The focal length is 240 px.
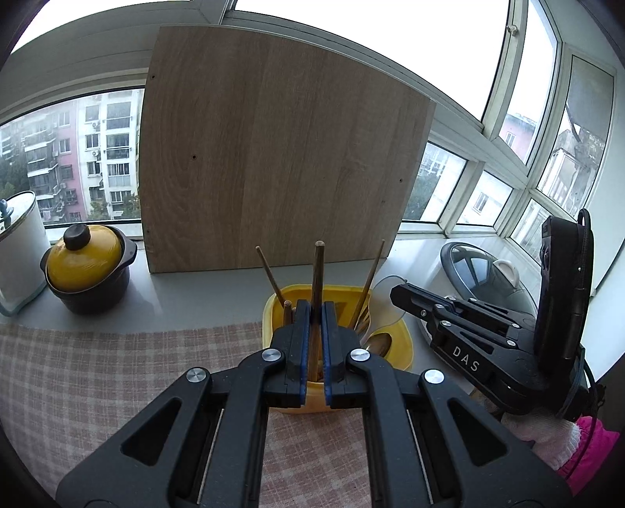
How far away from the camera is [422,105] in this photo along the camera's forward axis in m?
0.412

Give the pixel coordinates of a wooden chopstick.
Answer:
(317, 281)

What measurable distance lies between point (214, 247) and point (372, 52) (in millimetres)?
512

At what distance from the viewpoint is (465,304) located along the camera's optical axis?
0.167 m

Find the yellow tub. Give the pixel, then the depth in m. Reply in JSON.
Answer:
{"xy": [404, 344], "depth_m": 0.223}

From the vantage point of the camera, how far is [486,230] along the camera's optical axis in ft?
3.715

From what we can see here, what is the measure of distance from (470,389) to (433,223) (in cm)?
68.0

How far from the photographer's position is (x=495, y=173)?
0.817 metres

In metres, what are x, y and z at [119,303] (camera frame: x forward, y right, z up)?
(0.292, -0.316, -0.090)

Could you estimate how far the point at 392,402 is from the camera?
0.055 meters

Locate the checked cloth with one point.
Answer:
(98, 375)

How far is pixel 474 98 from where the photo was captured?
1.875 feet

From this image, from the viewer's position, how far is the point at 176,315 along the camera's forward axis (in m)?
0.320

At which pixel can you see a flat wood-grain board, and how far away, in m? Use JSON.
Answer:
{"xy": [281, 156], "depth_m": 0.365}

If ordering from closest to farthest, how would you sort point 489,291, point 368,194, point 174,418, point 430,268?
1. point 174,418
2. point 489,291
3. point 368,194
4. point 430,268

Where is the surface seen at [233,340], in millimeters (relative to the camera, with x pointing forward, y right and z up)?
(319, -116, -133)

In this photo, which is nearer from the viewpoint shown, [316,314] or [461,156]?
[316,314]

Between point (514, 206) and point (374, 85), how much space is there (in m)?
1.368

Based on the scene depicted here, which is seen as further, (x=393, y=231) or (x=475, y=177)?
(x=475, y=177)

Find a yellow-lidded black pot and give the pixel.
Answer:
(88, 269)

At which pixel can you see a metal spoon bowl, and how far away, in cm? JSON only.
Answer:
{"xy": [381, 346], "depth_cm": 24.7}

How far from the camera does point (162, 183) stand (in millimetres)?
302

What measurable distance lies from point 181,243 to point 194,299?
0.316 feet
